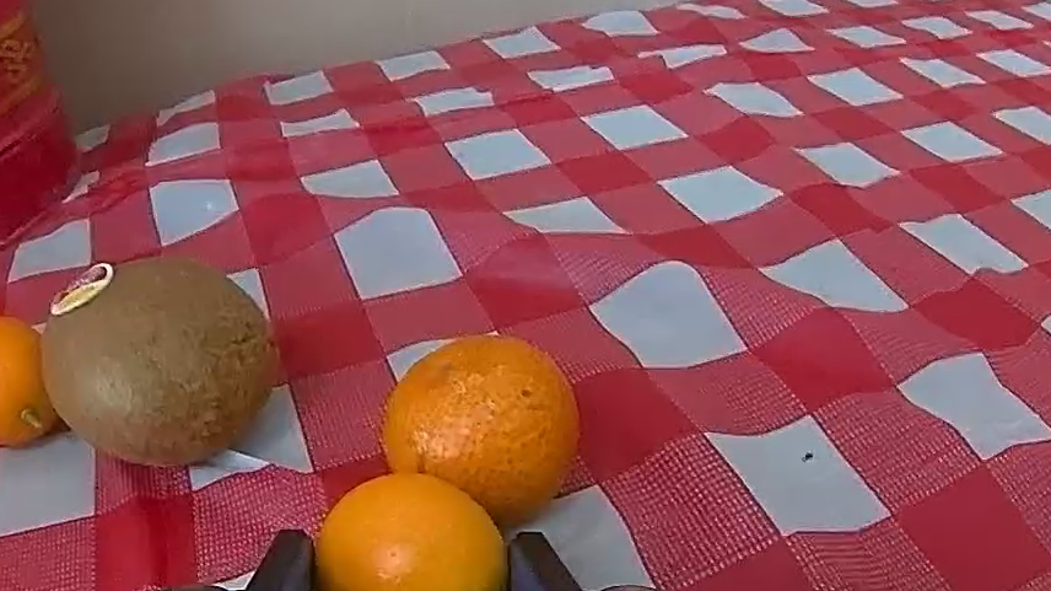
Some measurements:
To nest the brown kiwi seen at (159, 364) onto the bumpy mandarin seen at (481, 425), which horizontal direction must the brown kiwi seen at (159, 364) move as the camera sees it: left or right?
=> right
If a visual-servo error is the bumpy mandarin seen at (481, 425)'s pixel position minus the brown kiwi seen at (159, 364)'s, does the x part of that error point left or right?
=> right
